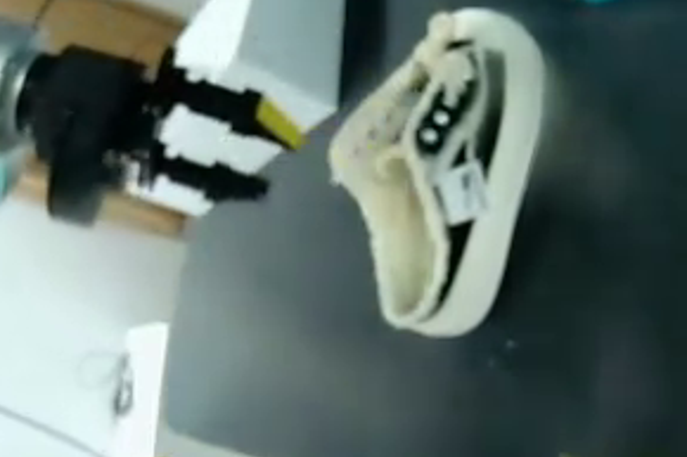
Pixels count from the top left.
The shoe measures 143 millimeters across.
